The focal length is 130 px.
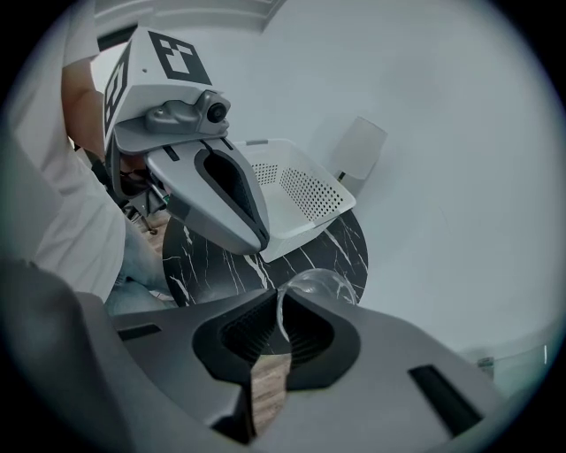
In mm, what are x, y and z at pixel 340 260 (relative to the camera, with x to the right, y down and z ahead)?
(210, 131, 466)

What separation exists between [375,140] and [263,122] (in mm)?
837

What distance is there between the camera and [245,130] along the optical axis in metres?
0.821

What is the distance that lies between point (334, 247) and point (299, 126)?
0.733 meters

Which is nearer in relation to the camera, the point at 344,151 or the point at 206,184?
the point at 206,184

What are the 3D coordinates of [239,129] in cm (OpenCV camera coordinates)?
(-31.7, -67.4, 79.8)

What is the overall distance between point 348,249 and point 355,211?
0.697ft

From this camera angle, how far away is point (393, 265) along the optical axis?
0.483 metres

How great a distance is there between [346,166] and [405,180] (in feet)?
0.803

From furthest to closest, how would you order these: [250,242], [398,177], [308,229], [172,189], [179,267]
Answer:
1. [398,177]
2. [179,267]
3. [308,229]
4. [250,242]
5. [172,189]

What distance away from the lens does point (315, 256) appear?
0.454m

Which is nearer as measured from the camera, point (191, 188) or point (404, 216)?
point (191, 188)

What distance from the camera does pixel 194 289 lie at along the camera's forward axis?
1.032ft

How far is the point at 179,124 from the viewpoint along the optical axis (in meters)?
0.065

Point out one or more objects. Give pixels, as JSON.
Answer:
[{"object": "clear cup", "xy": [316, 286]}]

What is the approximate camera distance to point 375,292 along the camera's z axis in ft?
1.867

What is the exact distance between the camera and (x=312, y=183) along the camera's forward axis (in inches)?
16.76

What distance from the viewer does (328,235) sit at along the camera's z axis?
1.684ft
